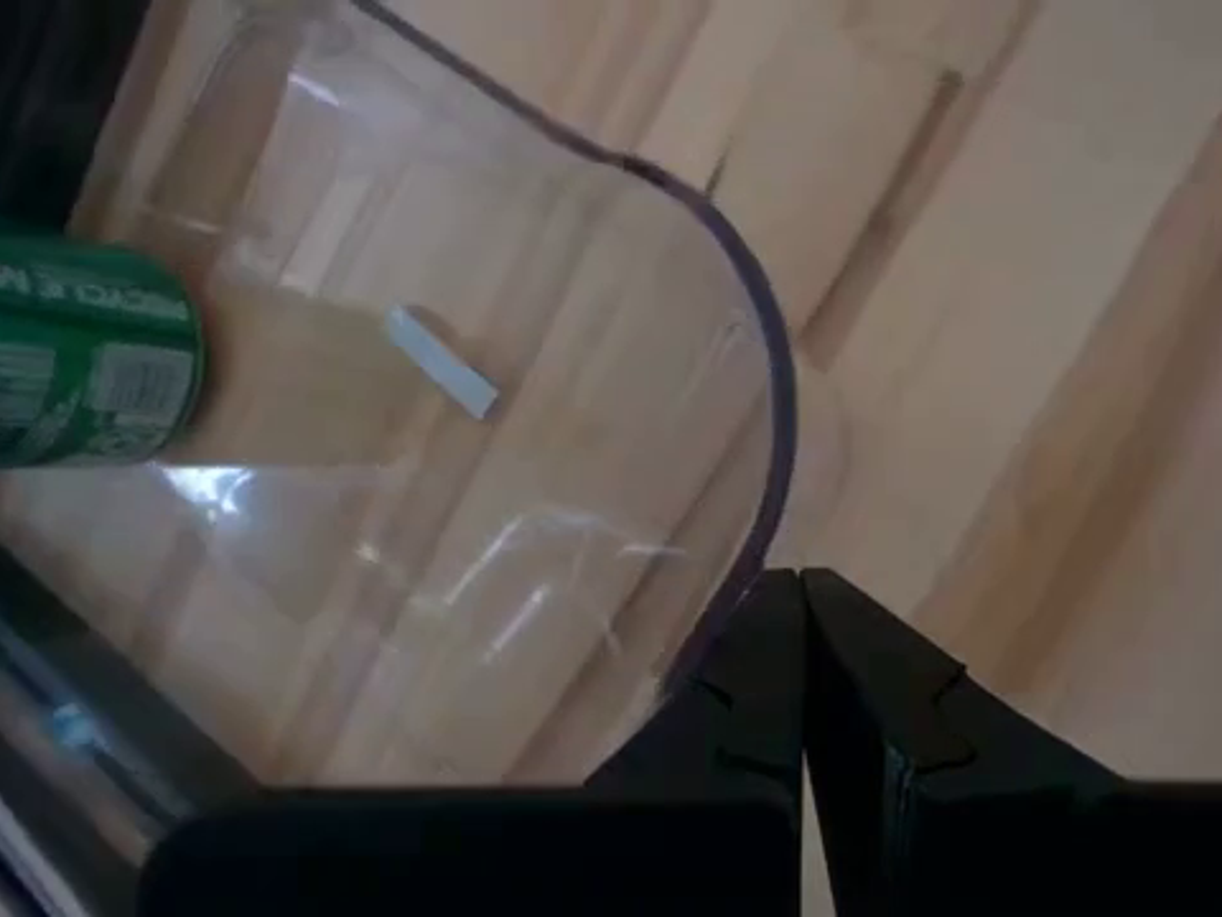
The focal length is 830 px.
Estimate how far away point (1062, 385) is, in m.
0.175
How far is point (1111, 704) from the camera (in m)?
0.172
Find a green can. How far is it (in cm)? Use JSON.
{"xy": [47, 327], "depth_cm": 20.4}
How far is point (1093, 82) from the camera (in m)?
0.174
